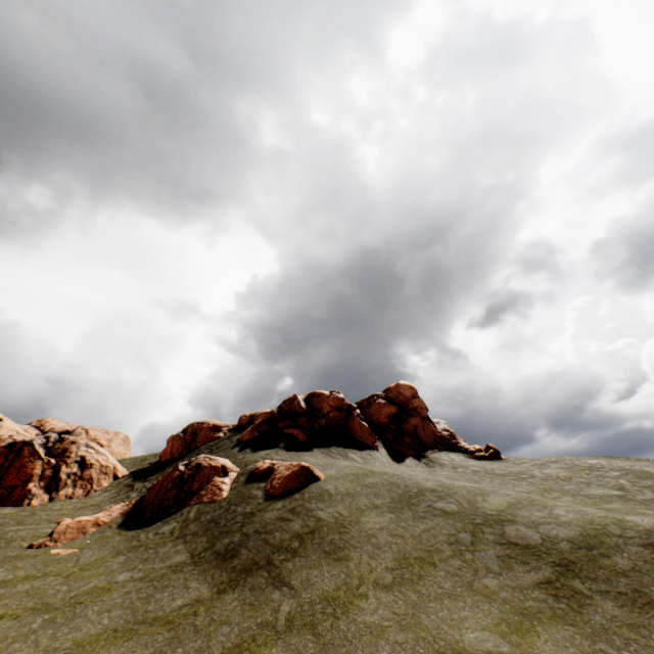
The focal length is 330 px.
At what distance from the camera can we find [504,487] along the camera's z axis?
21.3 meters

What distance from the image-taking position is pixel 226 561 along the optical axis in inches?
482

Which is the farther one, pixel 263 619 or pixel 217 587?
pixel 217 587

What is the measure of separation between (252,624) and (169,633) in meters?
2.40

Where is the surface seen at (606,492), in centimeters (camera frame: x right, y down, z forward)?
(1765, 1042, 2066)

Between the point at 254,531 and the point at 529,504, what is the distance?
41.1 feet

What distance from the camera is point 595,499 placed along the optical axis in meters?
19.5

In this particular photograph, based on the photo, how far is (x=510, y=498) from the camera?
15945 mm

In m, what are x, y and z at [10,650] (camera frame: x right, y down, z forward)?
(-8.33, 8.52, 8.62)

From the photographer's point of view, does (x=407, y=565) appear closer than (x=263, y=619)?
No

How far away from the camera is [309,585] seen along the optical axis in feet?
33.5

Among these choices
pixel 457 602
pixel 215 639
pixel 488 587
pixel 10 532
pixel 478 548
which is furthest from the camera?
pixel 10 532

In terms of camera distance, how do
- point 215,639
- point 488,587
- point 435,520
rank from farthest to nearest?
point 435,520 → point 488,587 → point 215,639

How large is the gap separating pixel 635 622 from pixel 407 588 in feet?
19.3

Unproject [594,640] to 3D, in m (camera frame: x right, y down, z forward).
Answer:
(6.72, 7.87, 8.22)

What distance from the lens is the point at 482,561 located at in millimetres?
11594

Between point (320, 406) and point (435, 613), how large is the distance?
20.4m

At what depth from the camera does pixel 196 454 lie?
29359 millimetres

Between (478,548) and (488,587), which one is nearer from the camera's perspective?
(488,587)

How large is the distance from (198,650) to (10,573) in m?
10.8

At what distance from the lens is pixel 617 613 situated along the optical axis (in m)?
9.01

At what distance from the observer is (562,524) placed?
13.1m

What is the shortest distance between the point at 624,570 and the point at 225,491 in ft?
56.4
